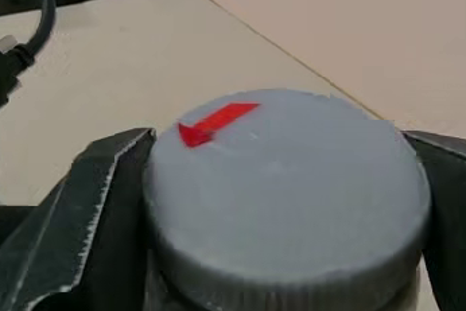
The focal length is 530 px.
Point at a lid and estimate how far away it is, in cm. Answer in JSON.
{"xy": [284, 194], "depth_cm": 8.1}
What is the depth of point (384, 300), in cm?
7.5
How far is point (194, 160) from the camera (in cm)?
8.7
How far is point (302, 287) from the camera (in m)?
0.070
